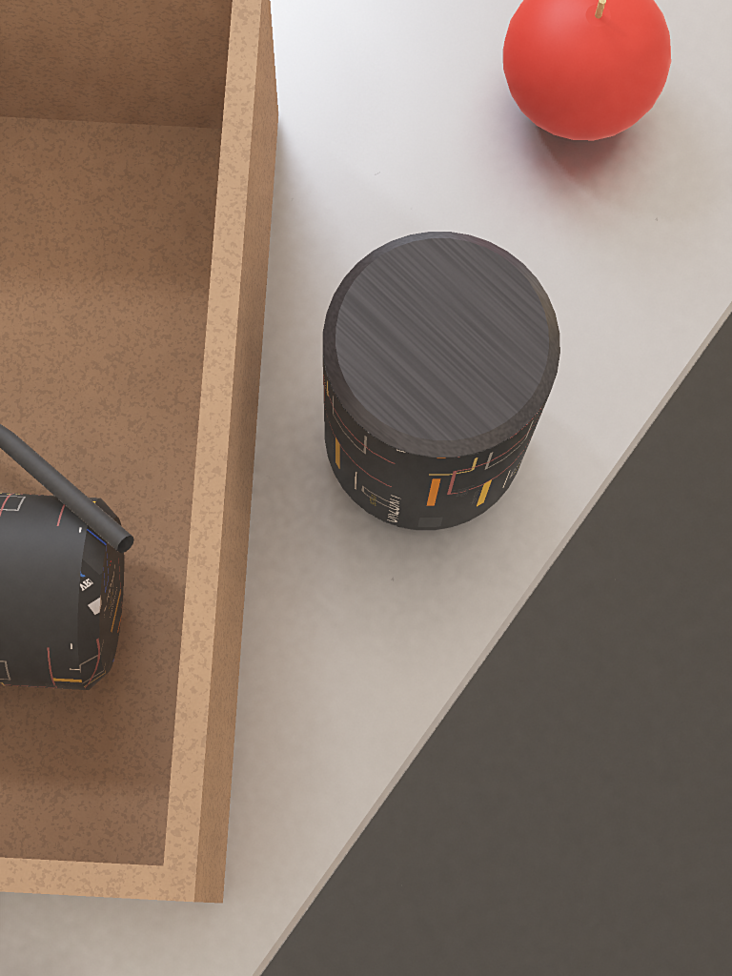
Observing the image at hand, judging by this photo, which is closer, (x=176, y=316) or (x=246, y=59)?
(x=246, y=59)

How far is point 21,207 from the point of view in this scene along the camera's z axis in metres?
0.64

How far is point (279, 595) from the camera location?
0.60 meters

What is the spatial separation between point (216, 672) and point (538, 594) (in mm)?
985

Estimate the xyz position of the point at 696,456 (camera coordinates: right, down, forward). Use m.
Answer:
(0.297, -0.029, 1.494)

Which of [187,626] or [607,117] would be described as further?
[607,117]

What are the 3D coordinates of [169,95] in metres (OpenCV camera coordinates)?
(-0.073, -0.146, 0.620)

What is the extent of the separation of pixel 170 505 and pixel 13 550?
0.274 ft

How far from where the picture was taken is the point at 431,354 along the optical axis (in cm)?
51.0

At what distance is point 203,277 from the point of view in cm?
62.9

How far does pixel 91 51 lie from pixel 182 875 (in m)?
0.30

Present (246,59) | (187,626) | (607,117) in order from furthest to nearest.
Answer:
(607,117) > (246,59) > (187,626)

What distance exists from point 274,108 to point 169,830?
0.29m

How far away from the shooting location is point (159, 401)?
617mm

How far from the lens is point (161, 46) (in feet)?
1.92

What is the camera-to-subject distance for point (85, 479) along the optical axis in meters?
0.61

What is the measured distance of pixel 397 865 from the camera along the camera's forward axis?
1.40 meters
